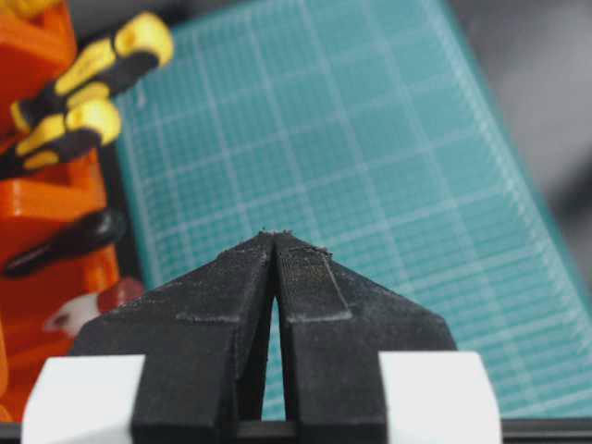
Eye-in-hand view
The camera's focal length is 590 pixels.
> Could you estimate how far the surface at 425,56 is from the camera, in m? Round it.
0.46 m.
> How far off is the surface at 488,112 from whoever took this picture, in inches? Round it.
17 in.
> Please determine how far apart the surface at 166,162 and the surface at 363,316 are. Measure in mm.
423 mm.
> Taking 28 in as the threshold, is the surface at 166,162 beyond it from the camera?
Nope.
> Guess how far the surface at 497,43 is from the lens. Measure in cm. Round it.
46 cm.
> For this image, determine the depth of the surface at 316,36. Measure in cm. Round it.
49 cm.
